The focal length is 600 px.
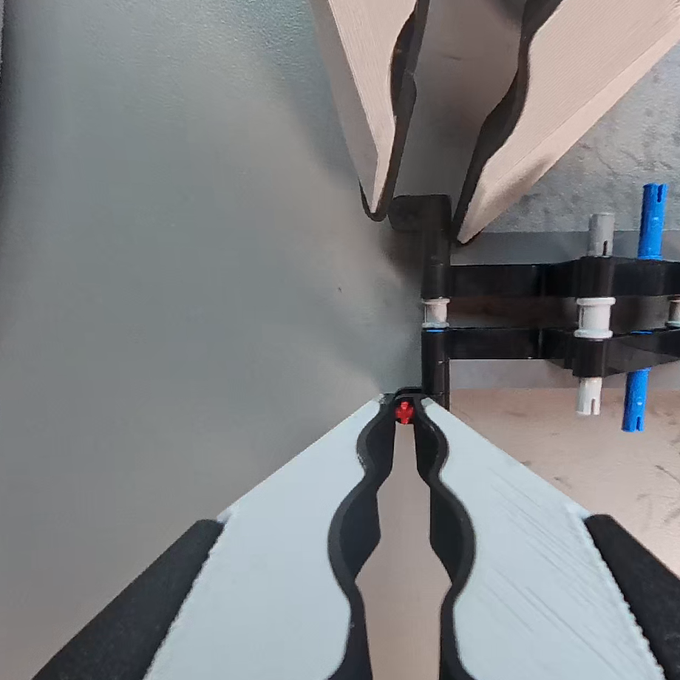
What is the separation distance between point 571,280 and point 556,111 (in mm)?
35

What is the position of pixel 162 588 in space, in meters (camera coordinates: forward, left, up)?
(0.080, 0.024, -0.035)

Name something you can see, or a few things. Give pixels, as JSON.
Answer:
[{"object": "small pin", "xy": [403, 412]}]

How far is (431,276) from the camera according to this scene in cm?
15.3

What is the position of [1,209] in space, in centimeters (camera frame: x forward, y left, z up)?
(17.2, 8.4, 3.0)

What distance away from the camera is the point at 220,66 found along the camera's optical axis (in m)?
0.17

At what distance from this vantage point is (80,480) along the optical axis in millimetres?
176

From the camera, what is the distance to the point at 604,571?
7.7 centimetres

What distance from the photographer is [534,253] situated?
15.5cm

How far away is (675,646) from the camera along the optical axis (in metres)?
0.06

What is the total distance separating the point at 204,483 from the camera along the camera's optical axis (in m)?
0.17

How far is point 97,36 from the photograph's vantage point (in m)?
0.17
